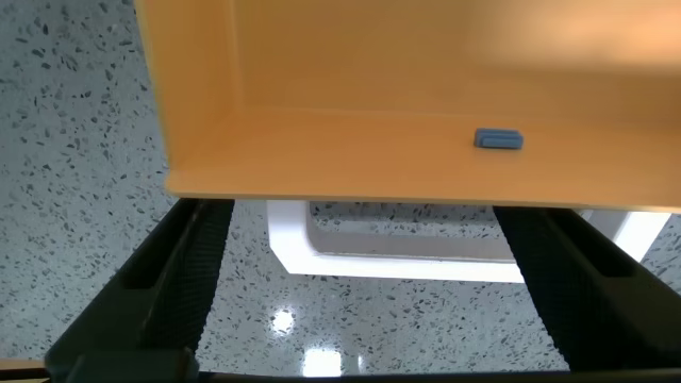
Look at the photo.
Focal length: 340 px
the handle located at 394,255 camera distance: 14 cm
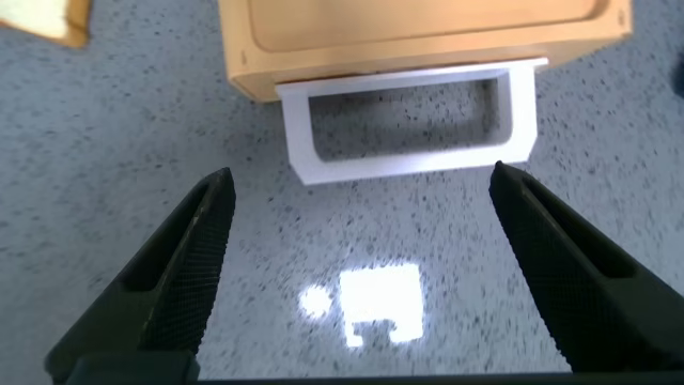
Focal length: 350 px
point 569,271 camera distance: 8 cm
